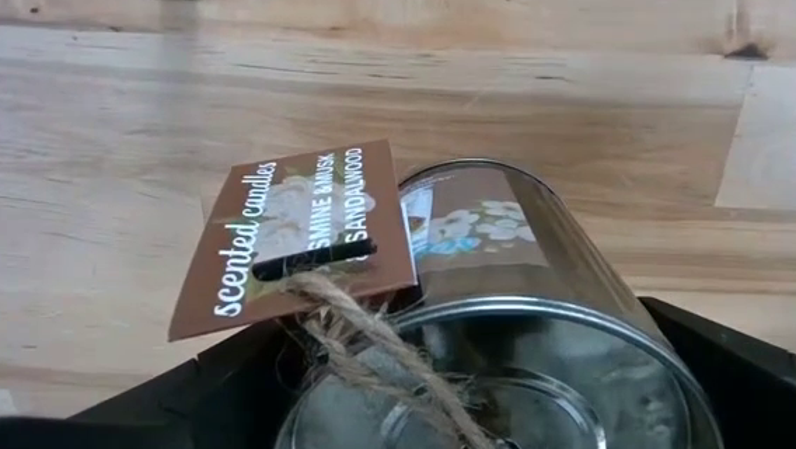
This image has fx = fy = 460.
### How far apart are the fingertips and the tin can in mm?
~41 mm

